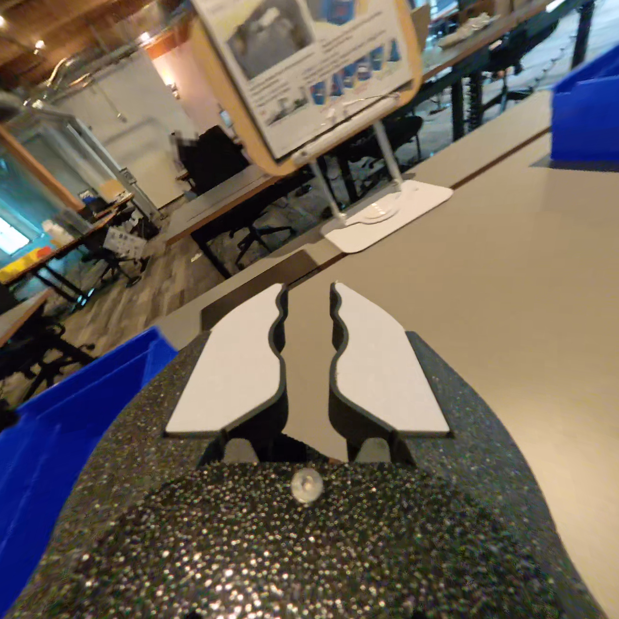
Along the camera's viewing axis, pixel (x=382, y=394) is 7.3 centimeters out.
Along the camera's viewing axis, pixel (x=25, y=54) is 414.8 centimeters out.
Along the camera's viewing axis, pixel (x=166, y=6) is 457.0 centimeters out.
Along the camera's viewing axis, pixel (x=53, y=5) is 383.0 centimeters out.
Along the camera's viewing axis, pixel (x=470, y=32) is 171.5 centimeters out.
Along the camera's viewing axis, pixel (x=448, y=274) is 34.1 centimeters out.
